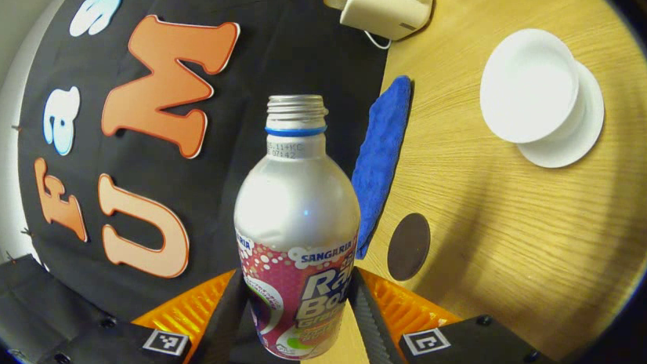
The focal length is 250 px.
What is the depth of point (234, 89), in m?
0.56
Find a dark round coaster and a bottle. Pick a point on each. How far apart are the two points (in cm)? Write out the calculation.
Dark round coaster: pixel (412, 235), depth: about 27.5 cm
Bottle: pixel (297, 216), depth: about 9.6 cm
Gap in the image plane: about 16.3 cm
Depth gap = 27.5 - 9.6 = 17.9 cm
Total distance = sqrt(gap in the image plane^2 + depth gap^2) = sqrt(16.3^2 + 17.9^2) = 24.2 cm
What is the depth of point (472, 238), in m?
0.17
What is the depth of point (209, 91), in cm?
54.8
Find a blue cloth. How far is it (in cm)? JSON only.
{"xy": [391, 108], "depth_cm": 42.5}
